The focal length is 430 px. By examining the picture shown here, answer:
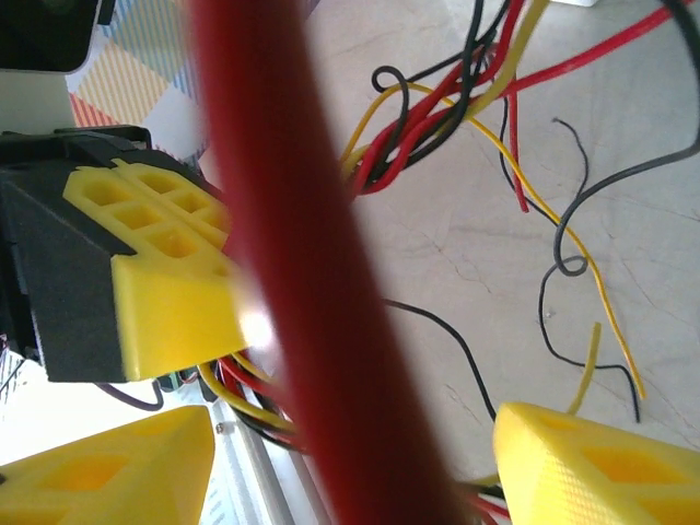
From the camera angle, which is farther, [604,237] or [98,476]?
[604,237]

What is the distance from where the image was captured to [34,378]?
0.731m

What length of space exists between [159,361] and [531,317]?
0.218 metres

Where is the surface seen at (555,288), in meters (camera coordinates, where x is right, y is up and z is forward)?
(0.124, -0.014, 0.253)

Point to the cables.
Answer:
[295,251]

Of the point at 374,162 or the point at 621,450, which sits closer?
the point at 621,450

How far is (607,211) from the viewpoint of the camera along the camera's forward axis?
250 millimetres

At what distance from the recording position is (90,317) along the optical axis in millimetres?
104

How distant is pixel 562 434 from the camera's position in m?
0.074

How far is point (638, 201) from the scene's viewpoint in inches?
9.52

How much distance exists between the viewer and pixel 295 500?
311 mm

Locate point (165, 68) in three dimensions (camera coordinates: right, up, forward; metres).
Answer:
(-0.247, 0.270, 0.587)

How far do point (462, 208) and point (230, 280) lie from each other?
0.242 metres

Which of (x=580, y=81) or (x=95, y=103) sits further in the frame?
(x=95, y=103)

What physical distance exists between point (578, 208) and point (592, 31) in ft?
0.454

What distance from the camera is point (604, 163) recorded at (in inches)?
10.29

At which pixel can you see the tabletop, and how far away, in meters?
[481,251], 0.292 meters

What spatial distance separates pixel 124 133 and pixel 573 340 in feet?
0.797

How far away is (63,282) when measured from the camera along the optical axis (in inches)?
4.07
